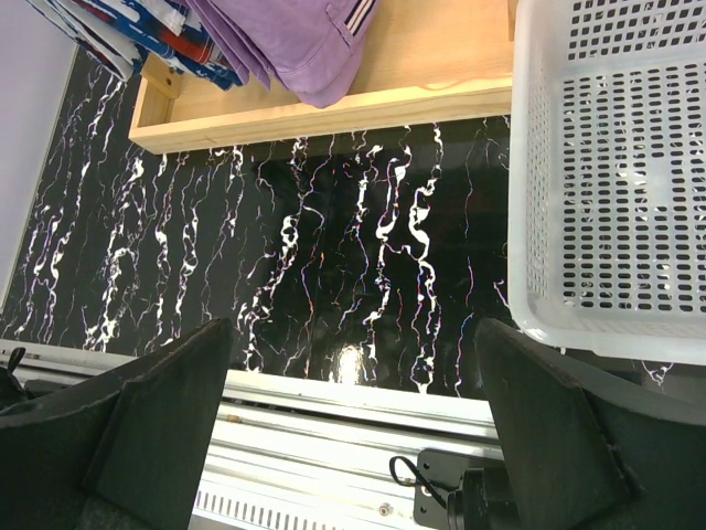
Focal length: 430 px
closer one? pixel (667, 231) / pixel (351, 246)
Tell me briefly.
Pixel (667, 231) sits closer.
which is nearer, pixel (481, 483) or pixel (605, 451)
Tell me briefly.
Going with pixel (605, 451).
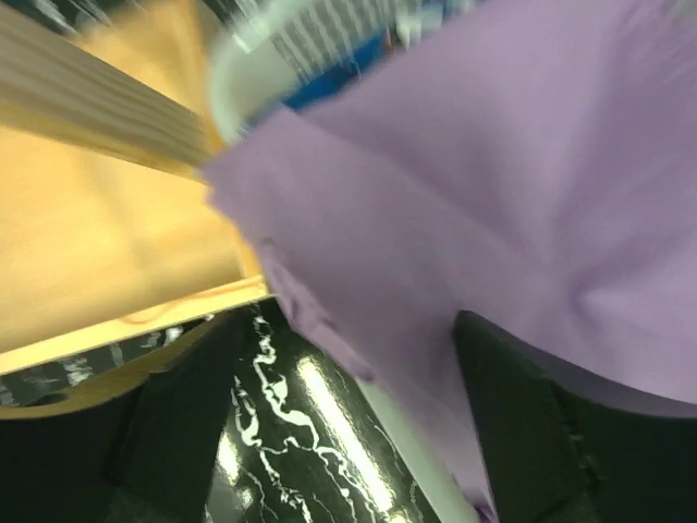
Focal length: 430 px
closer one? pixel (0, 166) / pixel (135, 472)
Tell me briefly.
Pixel (135, 472) sits closer.
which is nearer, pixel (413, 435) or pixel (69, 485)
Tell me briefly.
Going with pixel (69, 485).
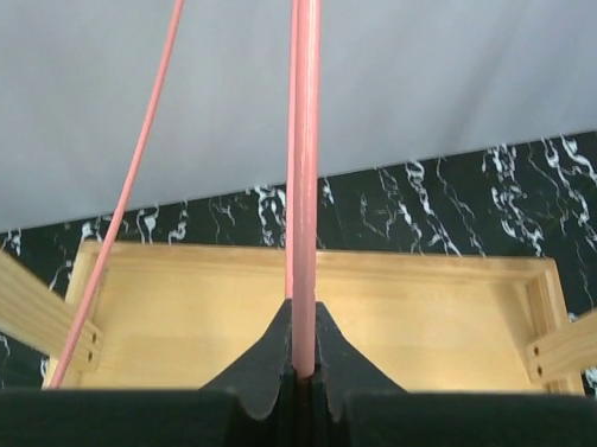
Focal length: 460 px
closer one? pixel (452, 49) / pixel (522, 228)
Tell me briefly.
Pixel (452, 49) sits closer.
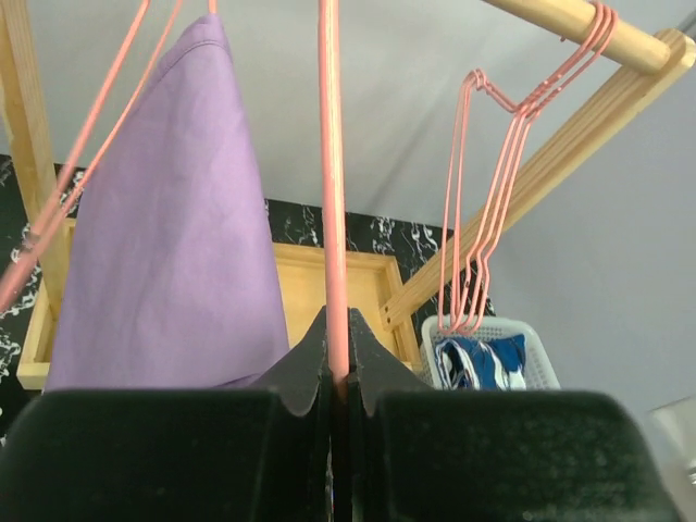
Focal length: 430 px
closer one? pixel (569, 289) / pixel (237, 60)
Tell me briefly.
Pixel (237, 60) sits closer.
